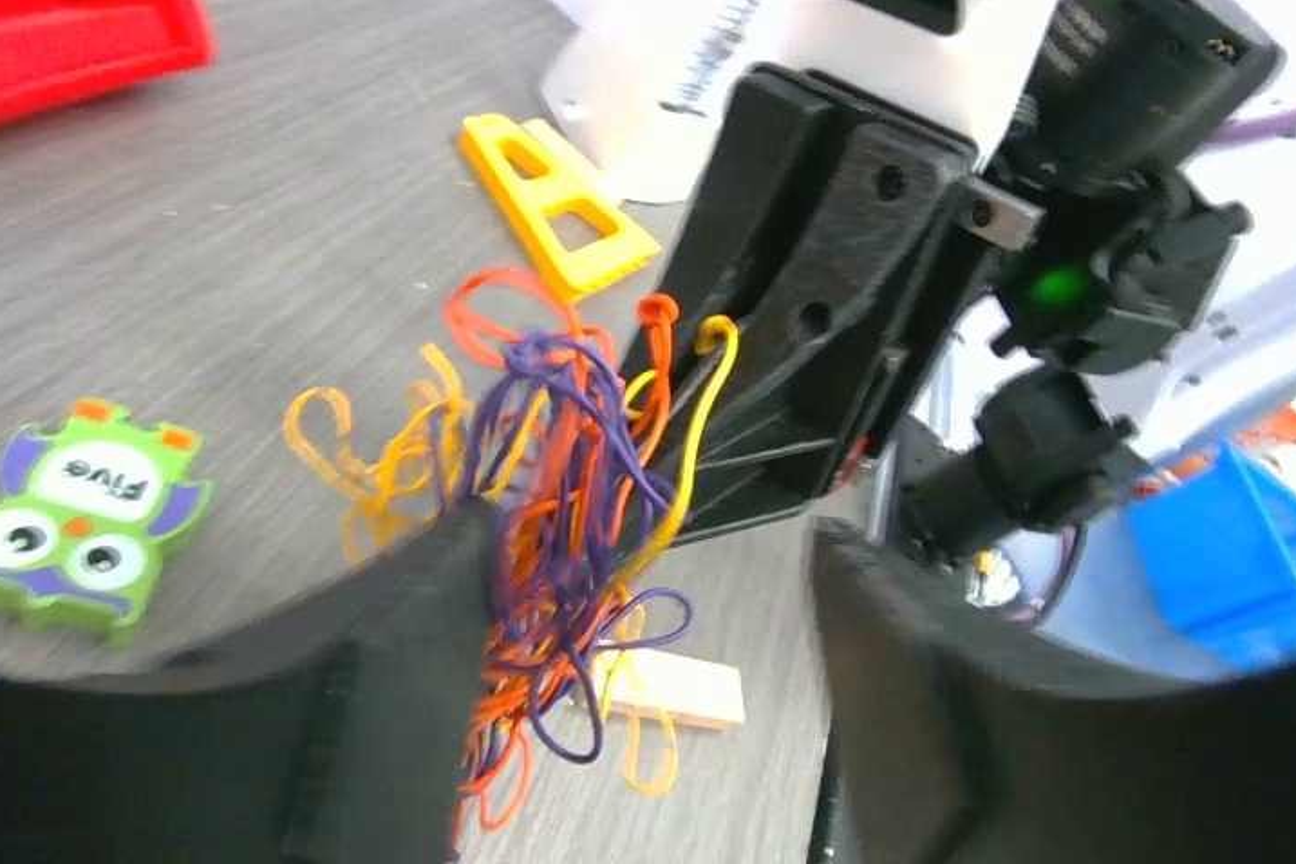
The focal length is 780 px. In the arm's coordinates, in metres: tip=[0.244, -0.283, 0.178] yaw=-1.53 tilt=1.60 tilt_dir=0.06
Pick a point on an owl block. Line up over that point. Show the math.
Owl block: pixel (58, 552)
Going straight down, the gripper lands at: (373, 776)
Gap right in the image ≈ -0.107 m
Gap up in the image ≈ 0.036 m
Image right, in the arm's axes = (cos(yaw), sin(yaw)) = (cos(-1.53), sin(-1.53)) = (0.041, -0.999)
Image up, in the arm's axes = (-sin(yaw), cos(yaw)) = (0.999, 0.041)
Move = gap right · image right + gap up · image up = -0.107 · (0.041, -0.999) + 0.036 · (0.999, 0.041) = (0.032, 0.108) m
Target = tip + move = (0.244, -0.283) + (0.032, 0.108) = (0.276, -0.175) m
Length of the move = √(0.032² + 0.108²) = 0.113 m
Lined up before moving (within 0.02 m)? 0.113 ≥ 0.02, so no
